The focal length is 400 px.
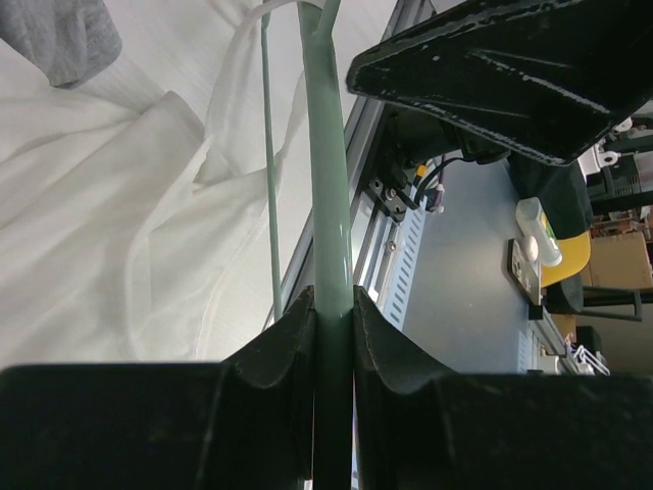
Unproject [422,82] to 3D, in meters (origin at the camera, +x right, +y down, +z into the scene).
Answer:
(0.029, -0.052, 0.126)

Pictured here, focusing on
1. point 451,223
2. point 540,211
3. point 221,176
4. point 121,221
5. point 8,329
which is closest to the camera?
point 8,329

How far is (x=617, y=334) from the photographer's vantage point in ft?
10.57

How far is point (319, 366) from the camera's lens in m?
0.10

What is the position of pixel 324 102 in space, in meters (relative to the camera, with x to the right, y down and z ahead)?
(-0.002, -0.048, 0.134)

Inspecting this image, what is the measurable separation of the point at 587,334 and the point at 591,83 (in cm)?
375.8

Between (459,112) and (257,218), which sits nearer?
(459,112)

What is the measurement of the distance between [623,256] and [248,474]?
4076 millimetres

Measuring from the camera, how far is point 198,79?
266 millimetres

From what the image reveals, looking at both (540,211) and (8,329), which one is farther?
(540,211)

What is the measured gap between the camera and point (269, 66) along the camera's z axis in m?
0.32

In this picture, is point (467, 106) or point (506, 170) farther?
point (506, 170)

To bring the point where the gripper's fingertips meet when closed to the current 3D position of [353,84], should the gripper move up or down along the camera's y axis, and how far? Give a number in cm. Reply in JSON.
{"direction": "up", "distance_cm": 7.0}

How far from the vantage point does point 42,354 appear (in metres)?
0.18

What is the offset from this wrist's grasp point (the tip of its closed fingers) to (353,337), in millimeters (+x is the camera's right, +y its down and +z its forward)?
(5, 6, -40)

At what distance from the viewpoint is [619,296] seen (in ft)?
7.81

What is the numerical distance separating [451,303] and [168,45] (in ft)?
1.33

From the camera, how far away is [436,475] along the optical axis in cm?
3.5

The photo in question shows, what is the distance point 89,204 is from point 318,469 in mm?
175

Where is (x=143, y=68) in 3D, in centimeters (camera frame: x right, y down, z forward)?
(-11.3, -10.6, 23.7)

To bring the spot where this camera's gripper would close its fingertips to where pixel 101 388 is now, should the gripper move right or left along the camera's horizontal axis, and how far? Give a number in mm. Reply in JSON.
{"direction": "left", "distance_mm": 20}

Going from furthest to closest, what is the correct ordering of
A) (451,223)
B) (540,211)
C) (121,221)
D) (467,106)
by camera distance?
1. (540,211)
2. (451,223)
3. (121,221)
4. (467,106)

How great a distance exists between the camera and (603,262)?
342.8cm

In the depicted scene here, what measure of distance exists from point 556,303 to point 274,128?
2.20m

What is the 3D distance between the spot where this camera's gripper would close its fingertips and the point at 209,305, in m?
0.12

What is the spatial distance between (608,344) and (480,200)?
3.50 m

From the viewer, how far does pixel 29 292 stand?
0.18 m
